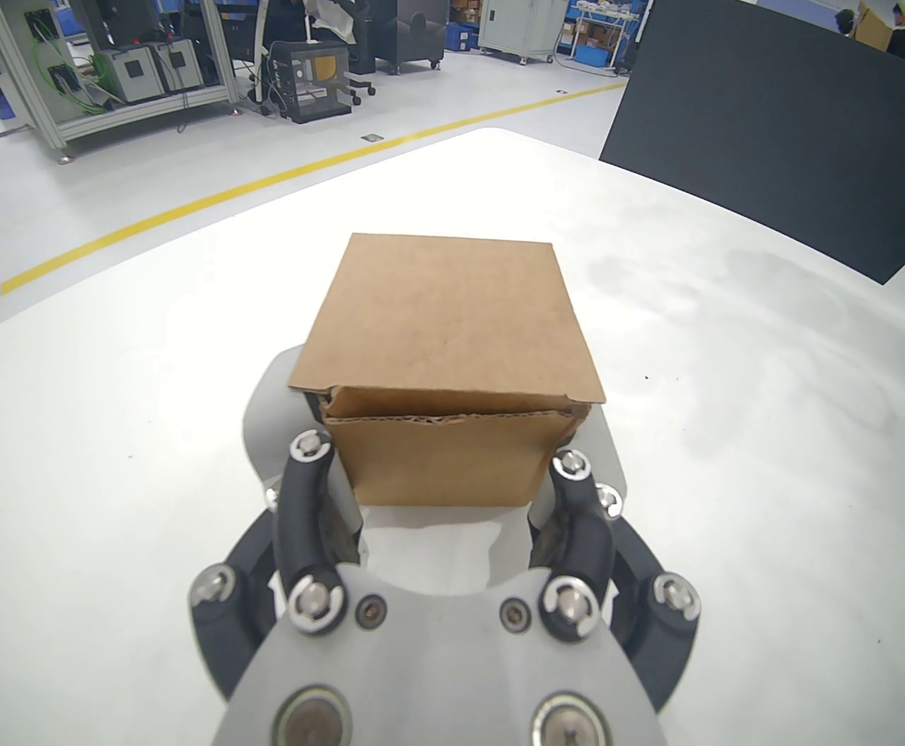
Operator: For a 0.2 metres opening, is the carton narrow enough?
1) Yes
2) No
Robot: 1
Operator: What's the distance from my viewpoint to the carton?
1) 0.105 metres
2) 0.213 metres
3) 0.149 metres
Robot: 1
